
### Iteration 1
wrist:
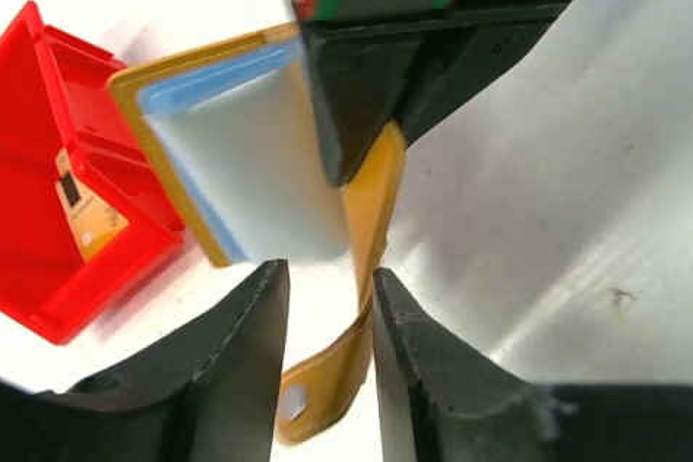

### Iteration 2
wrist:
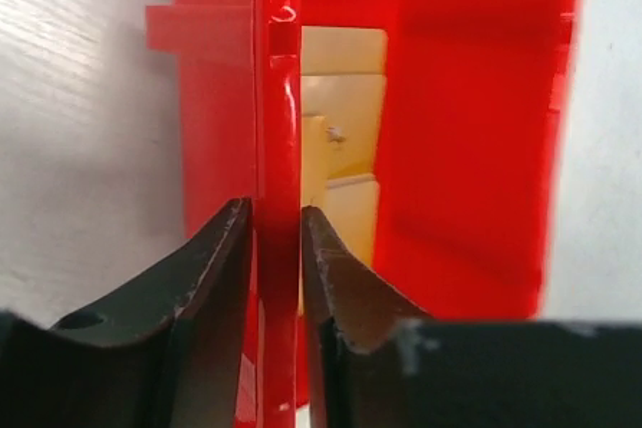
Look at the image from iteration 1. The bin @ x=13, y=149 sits 360 mm from the gripper's fingertips.

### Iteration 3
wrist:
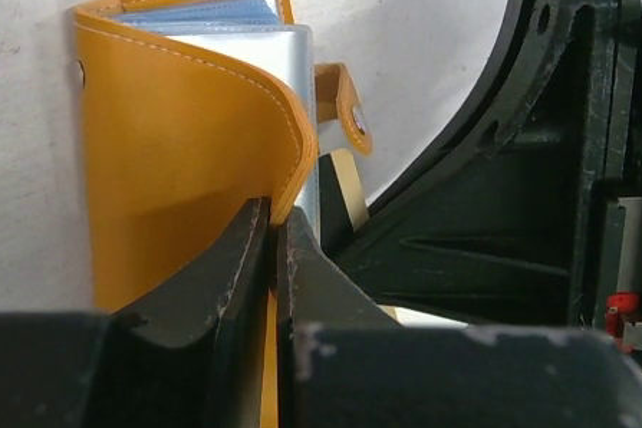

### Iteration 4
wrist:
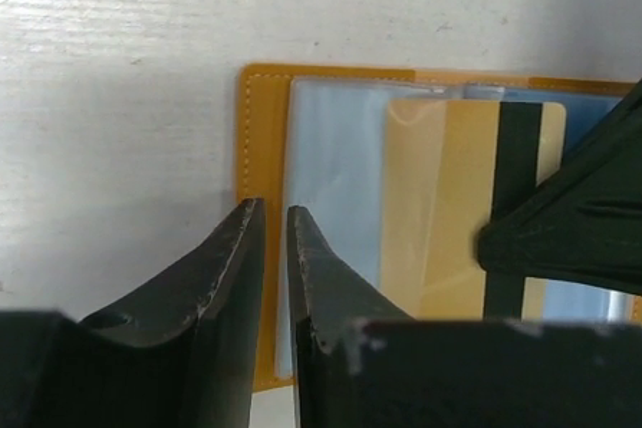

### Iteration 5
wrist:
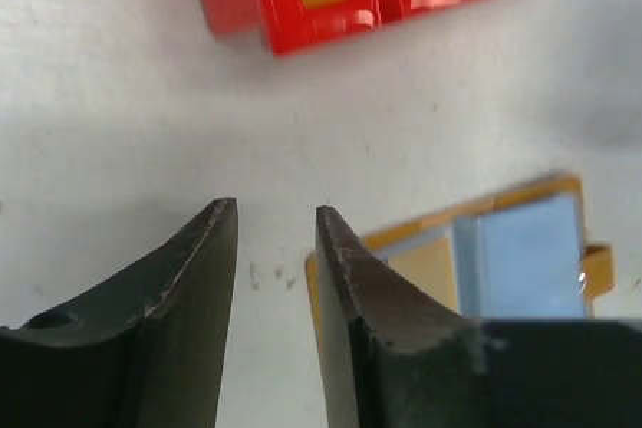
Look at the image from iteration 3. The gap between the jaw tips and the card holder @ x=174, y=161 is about 30 mm.
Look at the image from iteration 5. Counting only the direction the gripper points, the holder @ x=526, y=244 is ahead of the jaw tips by 60 mm.
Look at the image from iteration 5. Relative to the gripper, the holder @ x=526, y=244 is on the right.
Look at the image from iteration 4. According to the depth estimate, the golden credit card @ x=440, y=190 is 181 mm from the camera.
